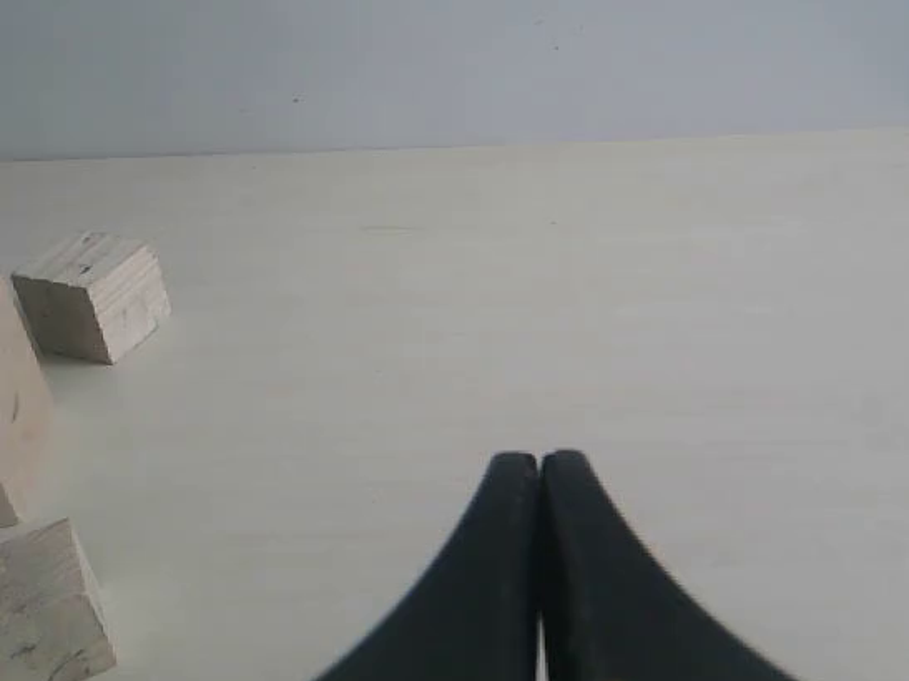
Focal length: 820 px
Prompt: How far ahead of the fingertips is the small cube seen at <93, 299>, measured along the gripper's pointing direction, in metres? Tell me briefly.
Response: About 0.291 m along the axis.

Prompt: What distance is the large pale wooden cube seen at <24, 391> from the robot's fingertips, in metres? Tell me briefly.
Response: About 0.347 m.

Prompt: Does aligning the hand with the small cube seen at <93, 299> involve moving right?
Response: no

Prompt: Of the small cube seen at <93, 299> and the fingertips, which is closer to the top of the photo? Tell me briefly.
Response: The small cube seen at <93, 299> is nearer the top of the photo than the fingertips.

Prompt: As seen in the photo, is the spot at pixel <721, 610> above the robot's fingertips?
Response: No.

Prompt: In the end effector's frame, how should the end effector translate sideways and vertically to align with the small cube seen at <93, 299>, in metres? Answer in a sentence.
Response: Aligning the claw with the small cube seen at <93, 299> in the tool frame takes 0.218 m left and 0.079 m down.

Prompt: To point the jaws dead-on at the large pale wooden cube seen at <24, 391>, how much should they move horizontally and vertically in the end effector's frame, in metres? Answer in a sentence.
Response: The gripper should go 0.229 m left and 0.104 m down.

